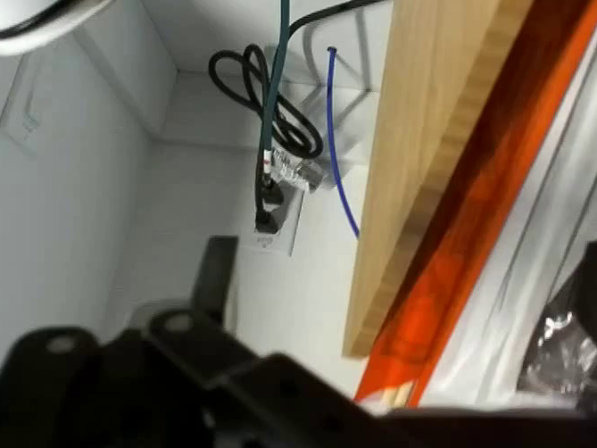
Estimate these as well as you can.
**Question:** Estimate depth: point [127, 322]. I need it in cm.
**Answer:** 81.6 cm.

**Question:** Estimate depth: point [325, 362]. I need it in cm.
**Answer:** 76.9 cm.

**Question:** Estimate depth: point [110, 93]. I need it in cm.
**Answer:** 73.1 cm.

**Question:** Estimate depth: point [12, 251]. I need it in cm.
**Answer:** 61.3 cm.

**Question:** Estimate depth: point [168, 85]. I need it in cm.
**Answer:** 86.6 cm.

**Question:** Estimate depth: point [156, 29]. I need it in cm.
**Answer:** 80.6 cm.

